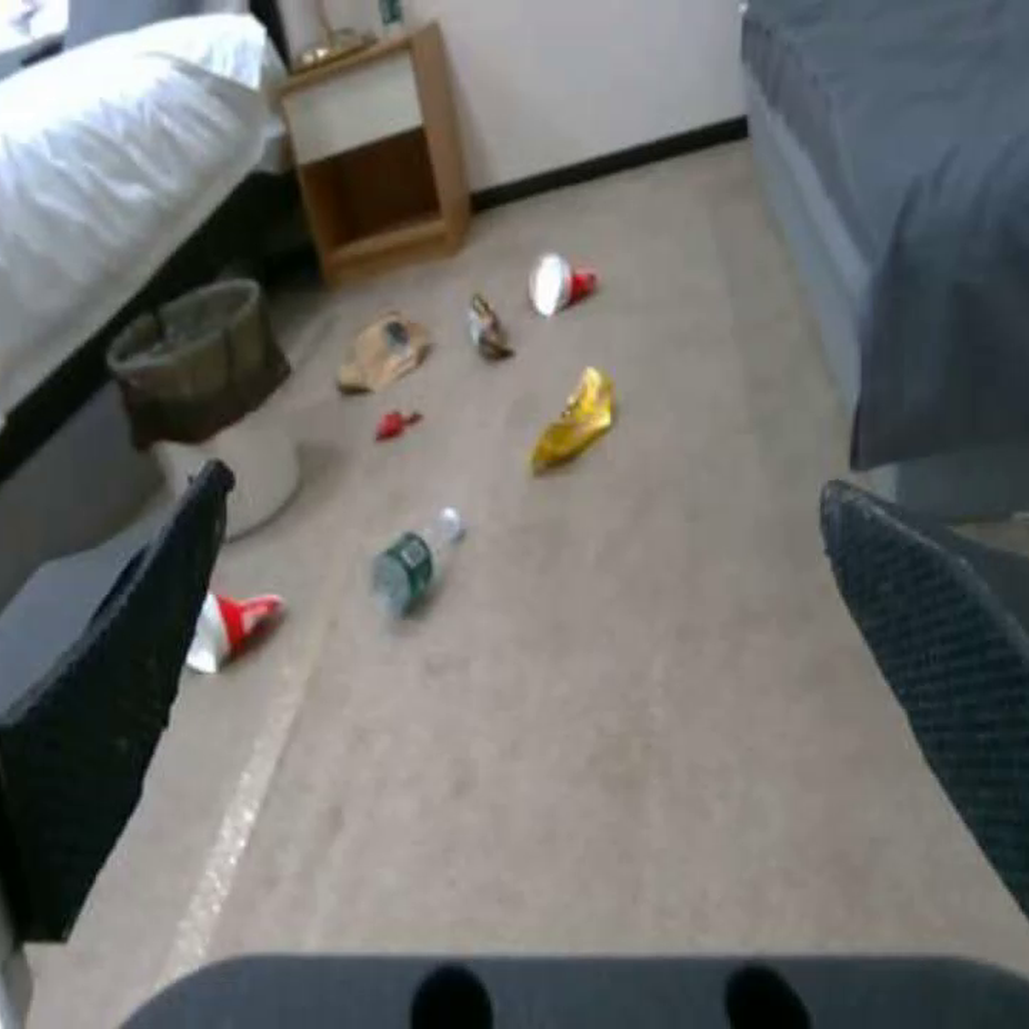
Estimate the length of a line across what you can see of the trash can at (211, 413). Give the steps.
Actual size ≈ 21.6 cm
Edge pixels: (135, 441), (272, 392)
Size in the image = √((272 − 135)² + (441 − 392)²) = 145 px
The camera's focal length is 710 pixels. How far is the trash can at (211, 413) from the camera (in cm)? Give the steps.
Depth = focal length × actual size / size in the image = 710 × 21.6 / 145 = 105.8 cm
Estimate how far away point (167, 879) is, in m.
0.704
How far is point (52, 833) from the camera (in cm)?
7.2
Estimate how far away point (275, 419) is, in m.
1.148
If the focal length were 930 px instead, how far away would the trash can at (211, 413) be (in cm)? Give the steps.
Depth = focal length × actual size / size in the image = 930 × 21.6 / 145 = 138.5 cm
